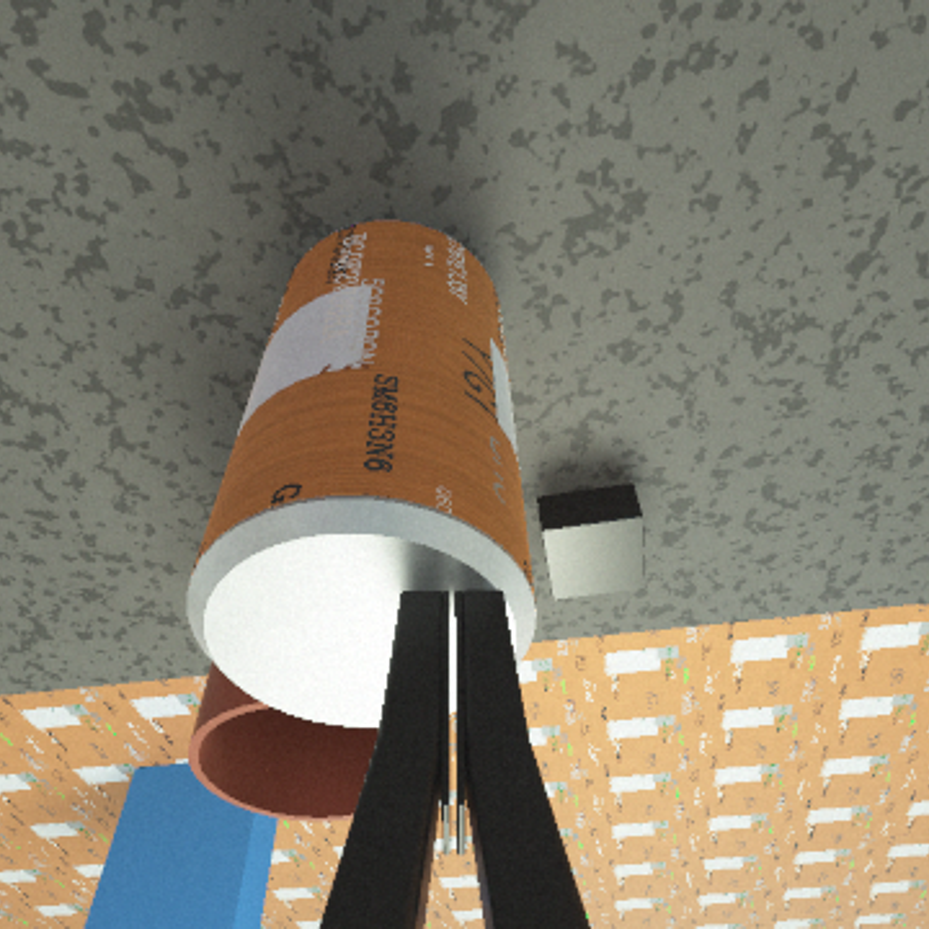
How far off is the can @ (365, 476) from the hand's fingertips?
roughly 30 mm
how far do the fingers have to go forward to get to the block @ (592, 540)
112 mm from the fingertips.
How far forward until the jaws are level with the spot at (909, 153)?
About 122 mm.
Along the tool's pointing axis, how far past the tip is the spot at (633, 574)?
114 mm forward.
